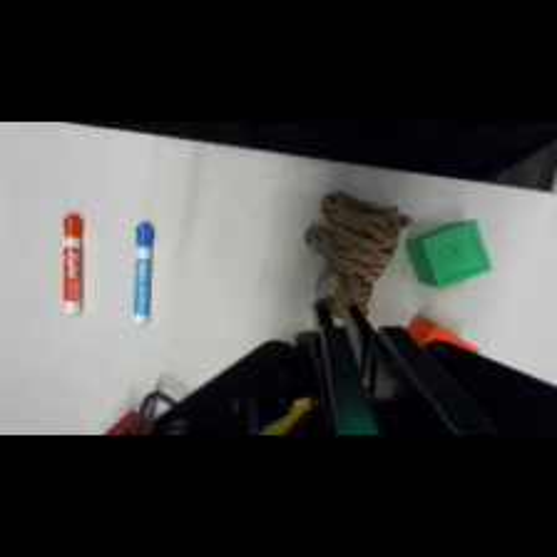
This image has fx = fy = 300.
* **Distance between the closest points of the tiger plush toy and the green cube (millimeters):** 20
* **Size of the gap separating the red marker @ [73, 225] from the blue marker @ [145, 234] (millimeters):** 73
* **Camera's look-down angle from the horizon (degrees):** 84
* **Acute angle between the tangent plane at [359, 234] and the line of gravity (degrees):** 65
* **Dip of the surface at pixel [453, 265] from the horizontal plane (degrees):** 3
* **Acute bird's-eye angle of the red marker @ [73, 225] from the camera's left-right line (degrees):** 87
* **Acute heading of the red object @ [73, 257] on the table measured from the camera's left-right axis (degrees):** 86
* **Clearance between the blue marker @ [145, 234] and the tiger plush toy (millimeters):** 188
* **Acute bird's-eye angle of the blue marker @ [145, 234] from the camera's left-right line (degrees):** 85
